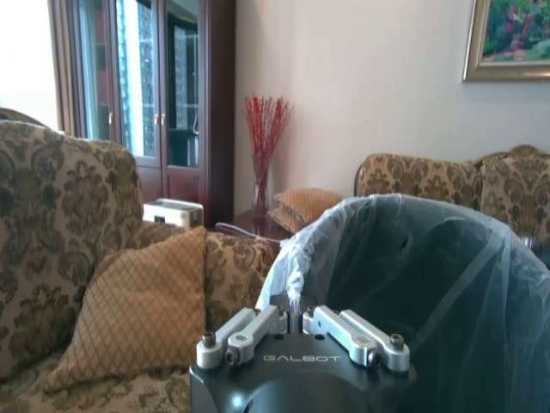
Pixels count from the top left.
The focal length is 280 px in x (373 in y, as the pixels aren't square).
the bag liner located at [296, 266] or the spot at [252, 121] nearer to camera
bag liner located at [296, 266]
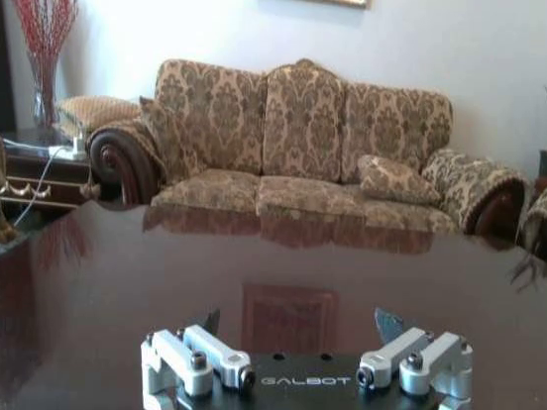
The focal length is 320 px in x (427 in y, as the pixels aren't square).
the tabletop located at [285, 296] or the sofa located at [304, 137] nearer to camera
tabletop
